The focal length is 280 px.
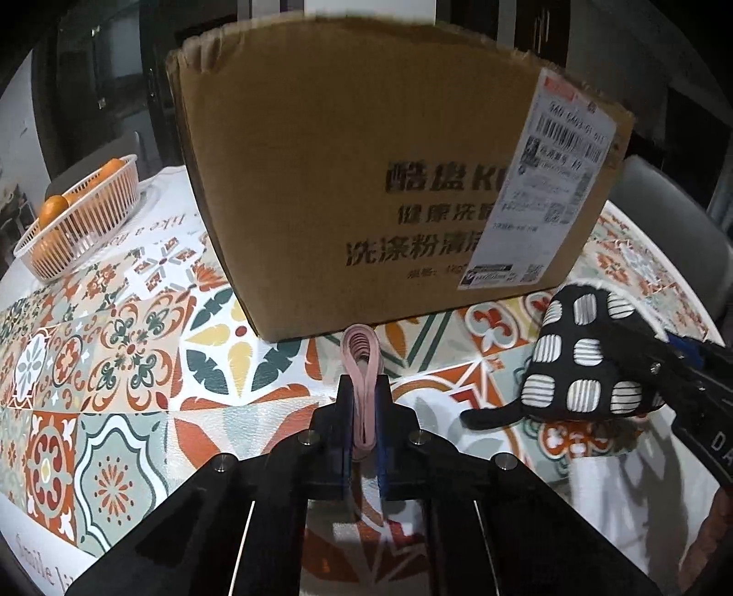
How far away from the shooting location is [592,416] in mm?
98

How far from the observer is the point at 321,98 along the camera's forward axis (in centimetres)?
6.6

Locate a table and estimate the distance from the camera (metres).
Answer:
(137,348), 0.148 metres

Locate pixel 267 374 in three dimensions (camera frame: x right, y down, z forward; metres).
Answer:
(-0.051, 0.033, 0.142)

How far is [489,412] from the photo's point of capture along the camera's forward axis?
0.13 m

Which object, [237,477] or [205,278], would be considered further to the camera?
[205,278]

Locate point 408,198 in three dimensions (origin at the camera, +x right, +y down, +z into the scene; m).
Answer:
(0.017, -0.044, 0.101)

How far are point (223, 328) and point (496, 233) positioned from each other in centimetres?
16.6

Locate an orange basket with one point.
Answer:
[82, 220]

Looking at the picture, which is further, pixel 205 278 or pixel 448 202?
pixel 205 278

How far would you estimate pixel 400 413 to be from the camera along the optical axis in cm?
9.2

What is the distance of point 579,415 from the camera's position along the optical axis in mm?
102

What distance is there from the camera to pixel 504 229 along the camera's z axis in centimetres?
12.5

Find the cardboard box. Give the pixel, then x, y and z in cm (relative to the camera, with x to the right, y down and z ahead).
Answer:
(366,183), at (0.1, -4.6, 9.3)

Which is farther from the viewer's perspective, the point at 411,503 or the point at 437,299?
the point at 437,299

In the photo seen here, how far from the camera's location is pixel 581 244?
151mm

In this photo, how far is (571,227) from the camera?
5.31 inches

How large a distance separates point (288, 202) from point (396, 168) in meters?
0.04

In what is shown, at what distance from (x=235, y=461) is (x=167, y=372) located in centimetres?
10.6

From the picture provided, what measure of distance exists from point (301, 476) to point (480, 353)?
12.2 centimetres
